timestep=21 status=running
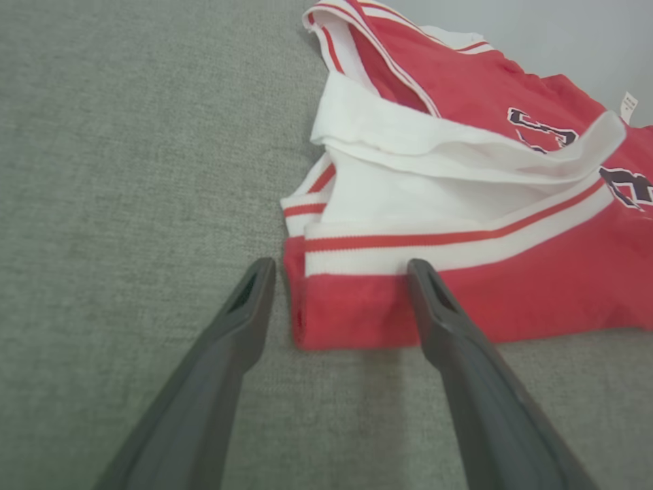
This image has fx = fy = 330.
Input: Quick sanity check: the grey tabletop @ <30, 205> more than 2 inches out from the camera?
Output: yes
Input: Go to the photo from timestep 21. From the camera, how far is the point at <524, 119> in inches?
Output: 9.3
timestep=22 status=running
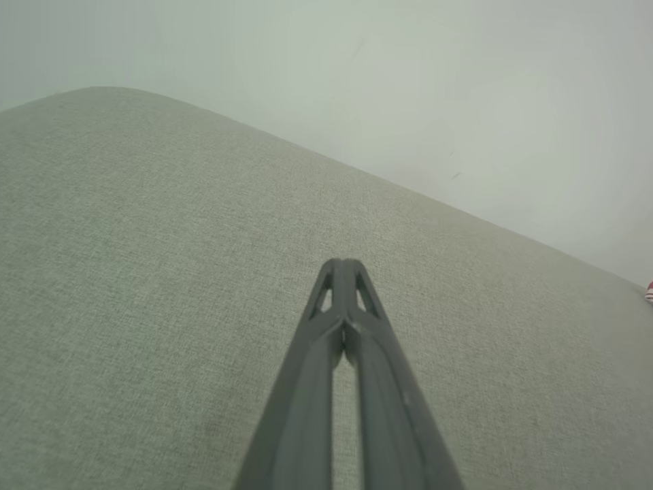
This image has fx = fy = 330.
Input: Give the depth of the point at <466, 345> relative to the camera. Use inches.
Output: 9.9
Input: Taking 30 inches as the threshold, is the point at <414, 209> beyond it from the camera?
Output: no
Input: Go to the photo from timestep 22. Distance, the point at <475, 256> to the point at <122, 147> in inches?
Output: 14.8
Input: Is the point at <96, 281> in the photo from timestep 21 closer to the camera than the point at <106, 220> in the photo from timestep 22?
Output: yes
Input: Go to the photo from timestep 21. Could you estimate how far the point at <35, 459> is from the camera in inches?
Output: 2.7
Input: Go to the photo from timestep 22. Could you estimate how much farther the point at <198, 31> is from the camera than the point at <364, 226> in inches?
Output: 9.2
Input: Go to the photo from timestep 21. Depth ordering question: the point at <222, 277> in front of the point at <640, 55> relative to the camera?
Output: yes
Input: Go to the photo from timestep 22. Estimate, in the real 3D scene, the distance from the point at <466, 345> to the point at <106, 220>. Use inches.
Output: 11.0
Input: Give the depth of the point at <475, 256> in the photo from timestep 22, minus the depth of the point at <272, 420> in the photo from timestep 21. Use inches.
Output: 10.9
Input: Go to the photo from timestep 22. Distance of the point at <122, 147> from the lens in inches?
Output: 12.3
